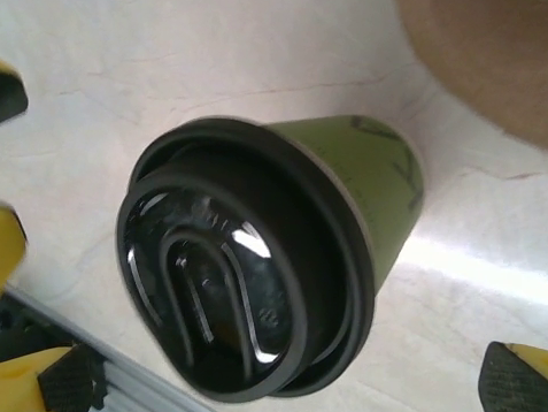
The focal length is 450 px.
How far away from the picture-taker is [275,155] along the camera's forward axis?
116 mm

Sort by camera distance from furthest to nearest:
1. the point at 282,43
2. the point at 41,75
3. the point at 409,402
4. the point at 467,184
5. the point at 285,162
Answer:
1. the point at 41,75
2. the point at 409,402
3. the point at 282,43
4. the point at 467,184
5. the point at 285,162

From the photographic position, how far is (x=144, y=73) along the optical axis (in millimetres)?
285

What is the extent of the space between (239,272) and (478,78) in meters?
0.071

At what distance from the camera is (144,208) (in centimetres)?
13.0

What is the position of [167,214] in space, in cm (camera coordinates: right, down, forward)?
(-3.0, 0.2, 12.6)

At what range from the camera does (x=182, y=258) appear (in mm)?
131

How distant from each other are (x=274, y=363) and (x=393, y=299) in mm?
134

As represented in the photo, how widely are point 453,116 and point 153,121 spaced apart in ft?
0.613

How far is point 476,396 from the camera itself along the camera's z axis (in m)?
0.228

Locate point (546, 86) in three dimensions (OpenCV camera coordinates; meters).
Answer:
(0.052, -0.023, 0.084)

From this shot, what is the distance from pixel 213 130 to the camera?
0.123 meters

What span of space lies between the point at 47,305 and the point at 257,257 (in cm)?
43.1

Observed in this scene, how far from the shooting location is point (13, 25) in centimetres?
34.7

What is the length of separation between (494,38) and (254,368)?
99 mm

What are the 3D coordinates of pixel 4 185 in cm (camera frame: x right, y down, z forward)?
(-26.1, -1.9, 43.4)

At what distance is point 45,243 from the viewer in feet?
1.394

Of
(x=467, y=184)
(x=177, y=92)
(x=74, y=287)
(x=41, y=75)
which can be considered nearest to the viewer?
(x=467, y=184)

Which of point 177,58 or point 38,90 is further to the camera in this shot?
point 38,90

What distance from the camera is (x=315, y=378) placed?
5.13 inches

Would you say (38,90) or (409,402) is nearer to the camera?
(409,402)

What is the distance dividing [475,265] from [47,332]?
430 mm

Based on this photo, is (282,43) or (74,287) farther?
(74,287)
